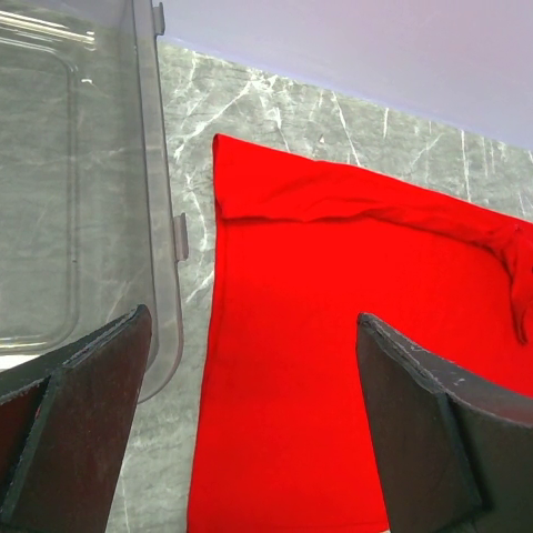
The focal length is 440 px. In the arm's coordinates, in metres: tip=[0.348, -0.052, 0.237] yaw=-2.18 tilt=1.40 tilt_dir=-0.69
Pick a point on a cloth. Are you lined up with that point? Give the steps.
Cloth: pixel (327, 243)
Where the gripper would land if it went straight down: (143, 420)
Offset right in the picture ≈ 0.164 m
Offset up in the picture ≈ 0.195 m
Picture right, in the arm's axes = (cos(yaw), sin(yaw)) = (cos(-2.18), sin(-2.18)) = (-0.572, -0.820)
Picture up, in the arm's axes = (-sin(yaw), cos(yaw)) = (0.820, -0.572)
Move = offset right * picture right + offset up * picture up = 0.164 * (-0.572, -0.820) + 0.195 * (0.820, -0.572) = (0.066, -0.246) m
New position = tip + move = (0.348, -0.052) + (0.066, -0.246) = (0.414, -0.298) m
Distance to move = sqrt(0.066^2 + (-0.246)^2) = 0.255 m
Lined up (within 0.02 m)? 0.255 >= 0.02, so no
